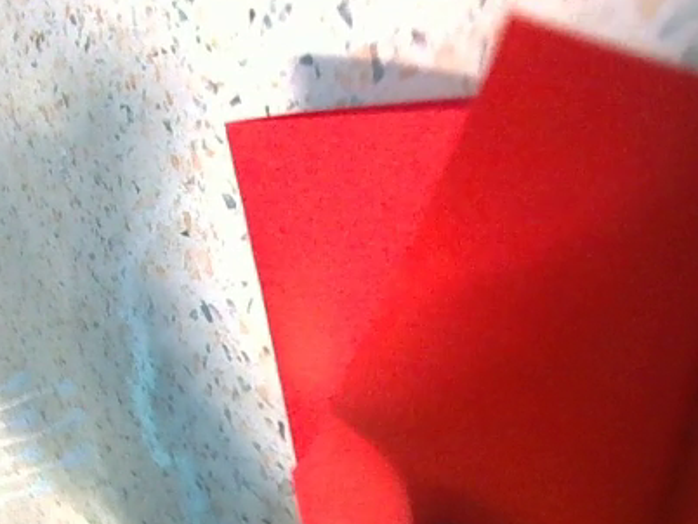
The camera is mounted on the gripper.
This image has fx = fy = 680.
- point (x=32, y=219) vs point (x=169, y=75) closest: point (x=169, y=75)
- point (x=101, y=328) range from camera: 190 millimeters
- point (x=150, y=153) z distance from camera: 144 millimeters
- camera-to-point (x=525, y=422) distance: 70 millimeters
